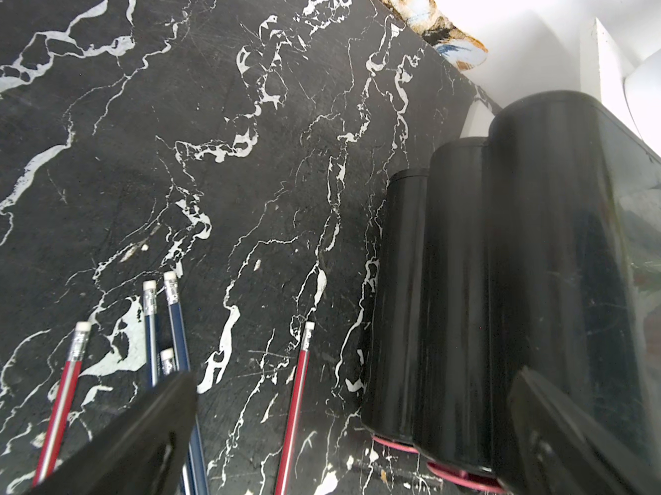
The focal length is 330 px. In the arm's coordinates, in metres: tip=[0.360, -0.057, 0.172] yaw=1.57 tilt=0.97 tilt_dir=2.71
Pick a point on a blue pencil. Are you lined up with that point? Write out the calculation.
Blue pencil: pixel (201, 485)
Spot straight below the gripper: (228, 364)
Gap right in the picture ≈ -0.008 m
Gap up in the picture ≈ -0.061 m
Picture right, in the arm's axes = (cos(yaw), sin(yaw)) = (cos(1.57), sin(1.57)) = (0.001, 1.000)
Picture up, in the arm's axes = (-sin(yaw), cos(yaw)) = (-1.000, 0.001)
Move = gap right * picture right + gap up * picture up = -0.008 * (0.001, 1.000) + (-0.061) * (-1.000, 0.001) = (0.061, -0.008) m
Target = tip + move = (0.360, -0.057) + (0.061, -0.008) = (0.421, -0.065) m
Distance to move = sqrt(0.061^2 + (-0.008)^2) = 0.062 m
Lined up (within 0.02 m)? 0.062 >= 0.02, so no
